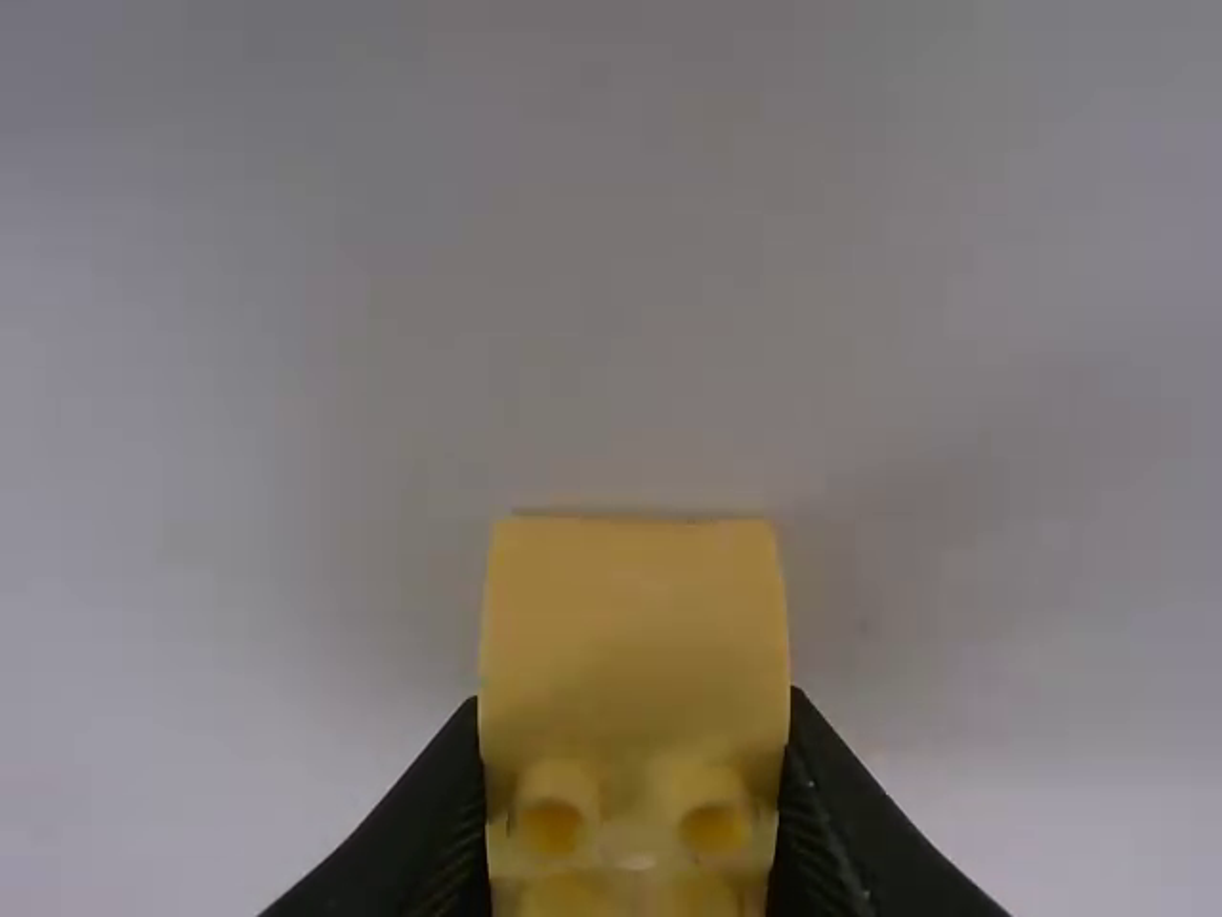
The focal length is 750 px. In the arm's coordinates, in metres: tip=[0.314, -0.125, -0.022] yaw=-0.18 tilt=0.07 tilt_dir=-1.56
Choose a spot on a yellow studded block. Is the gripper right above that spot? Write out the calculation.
Yellow studded block: pixel (634, 633)
Going straight down, the gripper lands at: (631, 736)
Error right in the image ≈ 0.001 m
Error up in the image ≈ 0.025 m
Image right, in the arm's axes = (cos(yaw), sin(yaw)) = (cos(-0.18), sin(-0.18)) = (0.984, -0.179)
Image up, in the arm's axes = (-sin(yaw), cos(yaw)) = (0.179, 0.984)
Move = error right * image right + error up * image up = 0.001 * (0.984, -0.179) + 0.025 * (0.179, 0.984) = (0.005, 0.024) m
Goal = tip + move = (0.314, -0.125) + (0.005, 0.024) = (0.319, -0.101) m
Length of the move = sqrt(0.005^2 + 0.024^2) = 0.025 m
Lined up (within 0.02 m)? 0.025 >= 0.02, so no
